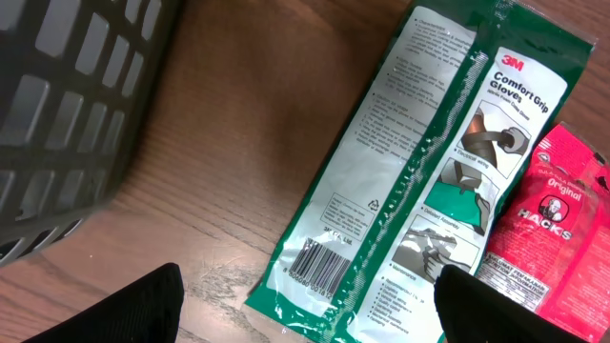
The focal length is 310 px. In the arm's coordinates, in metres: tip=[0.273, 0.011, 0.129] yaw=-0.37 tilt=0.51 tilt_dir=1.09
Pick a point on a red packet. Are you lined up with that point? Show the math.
Red packet: at (559, 219)
Spot straight below the gripper: (293, 226)
Gap right in the picture ≈ 0.182 m
Gap up in the picture ≈ 0.009 m
Picture right, in the arm's axes = (cos(yaw), sin(yaw)) = (cos(-0.37), sin(-0.37)) = (0.932, -0.362)
Picture up, in the arm's axes = (-sin(yaw), cos(yaw)) = (0.362, 0.932)
Move = gap right × picture right + gap up × picture up = 0.182 × (0.932, -0.362) + 0.009 × (0.362, 0.932) = (0.173, -0.057) m
Target = tip + move = (0.273, 0.011) + (0.173, -0.057) = (0.446, -0.046) m
Distance to move = √(0.173² + (-0.057)²) = 0.182 m
Lined up (within 0.02 m)? 0.182 ≥ 0.02, so no
